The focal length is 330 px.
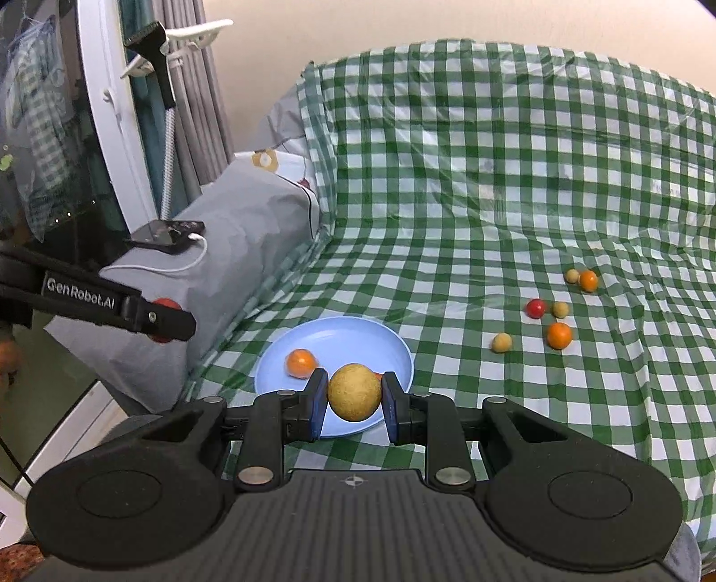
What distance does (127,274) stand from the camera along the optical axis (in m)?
0.389

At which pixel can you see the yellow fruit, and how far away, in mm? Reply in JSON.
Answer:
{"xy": [354, 392], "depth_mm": 125}

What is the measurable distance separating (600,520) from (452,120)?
73.6cm

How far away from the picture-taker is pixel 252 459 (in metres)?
0.063

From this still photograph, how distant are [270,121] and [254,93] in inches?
12.98

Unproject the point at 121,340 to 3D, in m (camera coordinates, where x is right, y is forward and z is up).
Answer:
(-0.282, 0.330, -0.049)

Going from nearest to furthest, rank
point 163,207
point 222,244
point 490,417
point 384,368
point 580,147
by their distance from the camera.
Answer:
point 490,417 → point 384,368 → point 222,244 → point 580,147 → point 163,207

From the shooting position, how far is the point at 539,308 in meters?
0.451

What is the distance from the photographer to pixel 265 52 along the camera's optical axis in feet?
2.673

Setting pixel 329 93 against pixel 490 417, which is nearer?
pixel 490 417

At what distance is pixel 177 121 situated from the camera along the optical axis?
72.7 cm

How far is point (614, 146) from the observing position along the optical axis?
49.6 centimetres

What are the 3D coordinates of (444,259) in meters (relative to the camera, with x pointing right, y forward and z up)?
(0.166, 0.613, 0.075)

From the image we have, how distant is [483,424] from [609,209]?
0.732 m

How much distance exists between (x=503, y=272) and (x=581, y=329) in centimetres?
18.2

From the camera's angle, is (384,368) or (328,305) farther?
(328,305)

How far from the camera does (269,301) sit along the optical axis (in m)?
0.552

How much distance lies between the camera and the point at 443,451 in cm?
6.7
